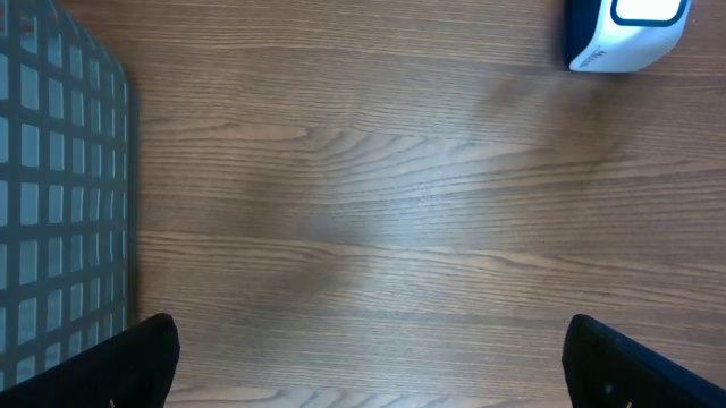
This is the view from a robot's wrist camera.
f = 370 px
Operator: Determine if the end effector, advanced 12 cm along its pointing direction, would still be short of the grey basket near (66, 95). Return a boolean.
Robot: True
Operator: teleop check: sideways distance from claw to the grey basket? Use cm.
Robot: 21.5 to the left
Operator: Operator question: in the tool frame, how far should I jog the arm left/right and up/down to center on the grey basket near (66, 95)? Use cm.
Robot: 21.5 to the left / 2.8 up
